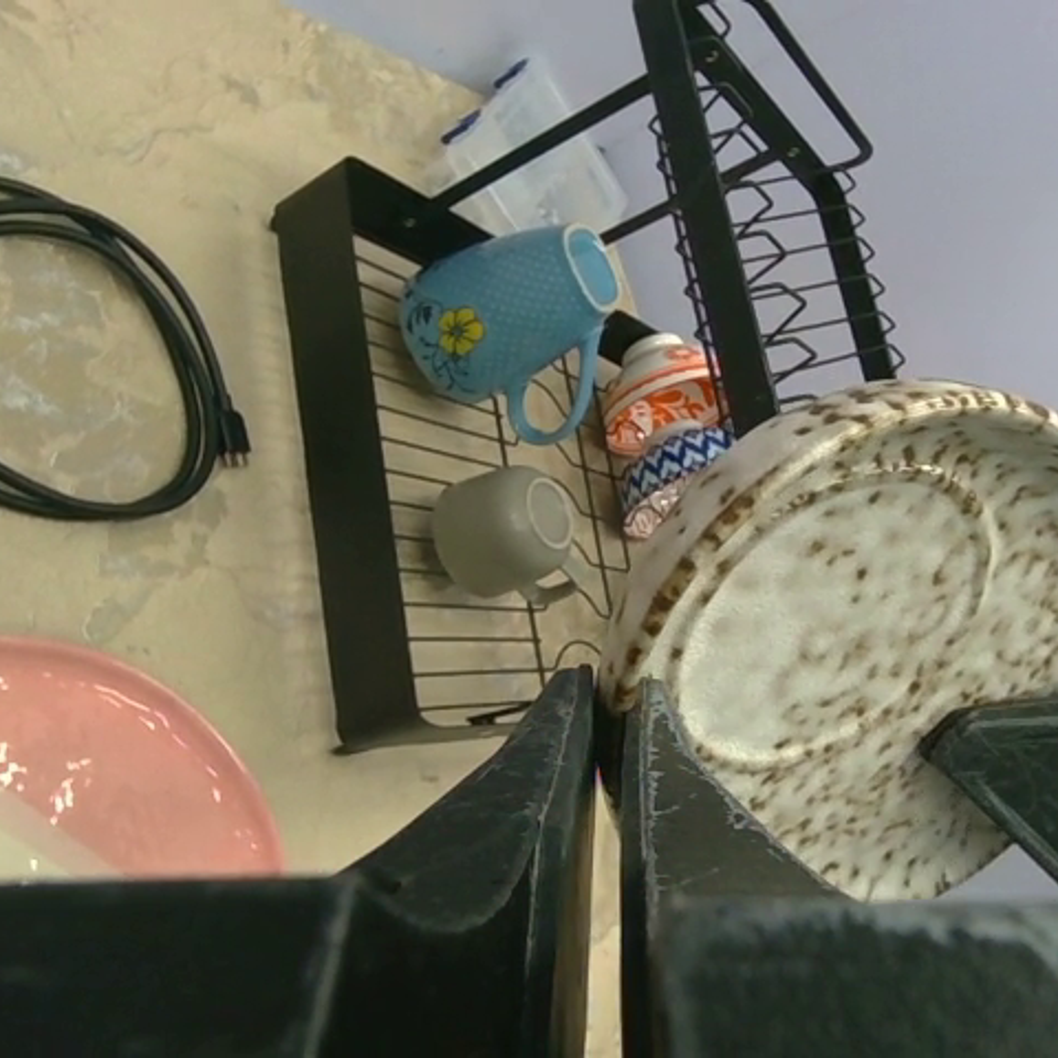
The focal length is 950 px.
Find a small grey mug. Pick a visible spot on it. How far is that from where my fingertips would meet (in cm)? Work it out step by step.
Where the fingertips would meet: at (615, 691), depth ~ 14.8 cm
Small grey mug: at (499, 530), depth ~ 48.6 cm
Ahead = object depth - fingertip depth = 48.6 - 14.8 = 33.8 cm
Right of the fingertips ~ -7.6 cm
Down from the fingertips ~ -2.6 cm
Straight-line distance = sqrt(ahead**2 + right**2 + down**2) = sqrt(33.8**2 + (-7.6)**2 + (-2.6)**2) = 34.7 cm
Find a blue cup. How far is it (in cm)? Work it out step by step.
Position in the image: (510, 320)
Edge pixels: (404, 294), (598, 346)
Size in pixels = sqrt((598 - 404)**2 + (346 - 294)**2) = 201 px
True size ~ 11.0 cm
Depth = focal length * true size / size in pixels = 950 * 11.0 / 201 = 52.0 cm
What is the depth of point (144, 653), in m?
0.370
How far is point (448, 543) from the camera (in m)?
0.496
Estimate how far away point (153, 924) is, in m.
0.033
